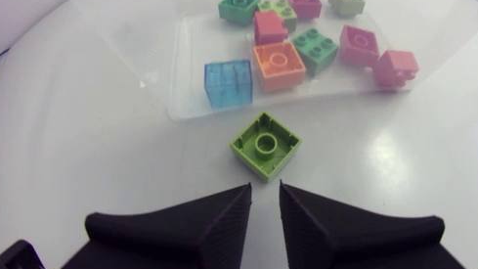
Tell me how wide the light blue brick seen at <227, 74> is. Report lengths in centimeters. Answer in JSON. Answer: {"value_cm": 3.1}
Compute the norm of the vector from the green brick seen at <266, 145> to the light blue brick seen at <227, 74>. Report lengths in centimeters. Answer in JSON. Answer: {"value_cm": 5.3}
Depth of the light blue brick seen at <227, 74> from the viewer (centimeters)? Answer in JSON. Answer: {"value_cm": 14.3}
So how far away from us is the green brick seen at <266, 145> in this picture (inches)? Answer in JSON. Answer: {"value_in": 5.5}
